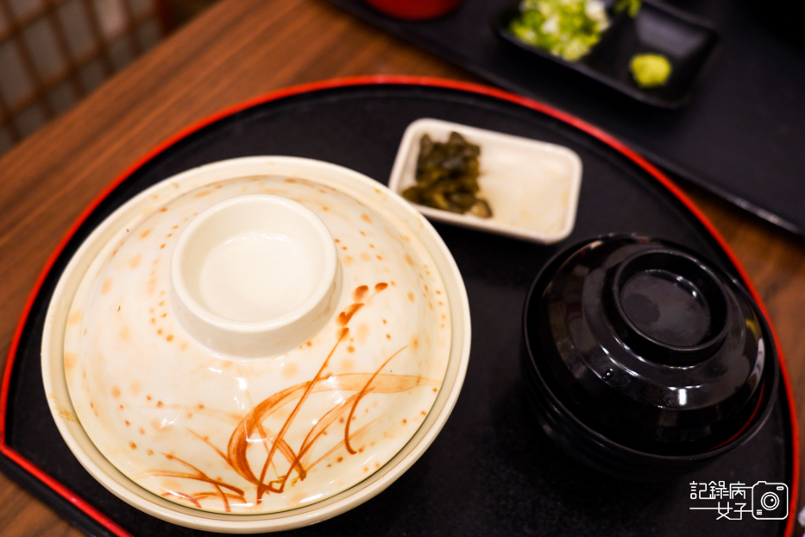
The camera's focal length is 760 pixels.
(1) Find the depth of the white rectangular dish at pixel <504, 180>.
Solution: 406 mm
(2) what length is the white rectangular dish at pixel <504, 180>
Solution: 97 mm
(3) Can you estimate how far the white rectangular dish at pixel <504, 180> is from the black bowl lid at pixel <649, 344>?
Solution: 156 mm
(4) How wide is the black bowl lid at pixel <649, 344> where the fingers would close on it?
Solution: 94 mm
